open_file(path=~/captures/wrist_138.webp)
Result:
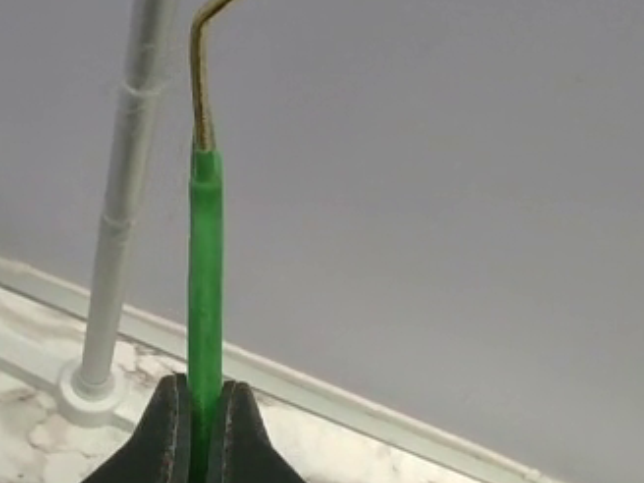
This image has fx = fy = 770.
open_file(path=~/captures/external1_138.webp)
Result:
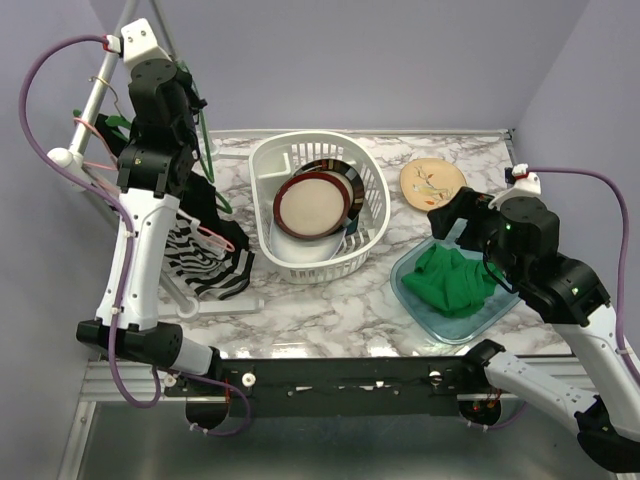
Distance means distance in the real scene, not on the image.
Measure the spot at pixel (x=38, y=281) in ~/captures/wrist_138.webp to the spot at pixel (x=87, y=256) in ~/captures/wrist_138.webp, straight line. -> Roughly 62 millimetres.
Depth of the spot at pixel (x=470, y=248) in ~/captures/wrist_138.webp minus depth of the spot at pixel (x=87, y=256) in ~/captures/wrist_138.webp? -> I'd say -108 millimetres.
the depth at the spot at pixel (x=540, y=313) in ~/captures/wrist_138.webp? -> Somewhere near 620 millimetres.
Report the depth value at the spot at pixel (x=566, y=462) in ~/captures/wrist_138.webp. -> Around 742 millimetres.
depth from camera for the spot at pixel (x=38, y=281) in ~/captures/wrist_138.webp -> The camera is 718 millimetres from the spot at pixel (x=38, y=281) in ~/captures/wrist_138.webp.
